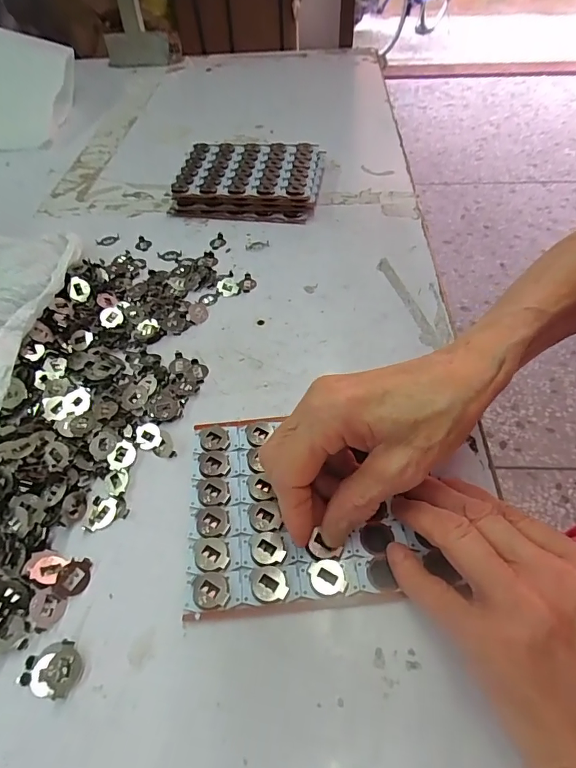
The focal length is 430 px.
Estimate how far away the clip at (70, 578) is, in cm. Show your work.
Edge pixels: (73, 558), (73, 597)
Actual size ≈ 2.1 cm
Size in the image = 597 − 558 = 39 px
Distance = focal length × actual size / size in the image = 430 × 2.1 / 39 = 23.2 cm
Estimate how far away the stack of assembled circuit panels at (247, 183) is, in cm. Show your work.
Edge pixels: (176, 176), (320, 184)
Actual size ≈ 15.7 cm
Size in the image = √((320 − 176)² + (184 − 176)²) = 144 px
Distance = focal length × actual size / size in the image = 430 × 15.7 / 144 = 46.9 cm
